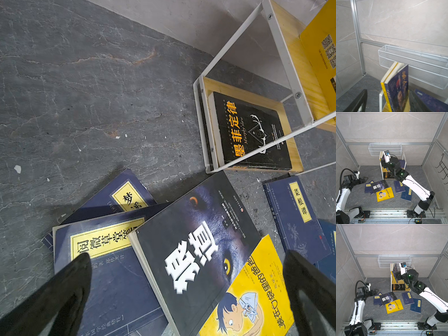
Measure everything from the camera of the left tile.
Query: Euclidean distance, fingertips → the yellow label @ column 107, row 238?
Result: 7.2 inches
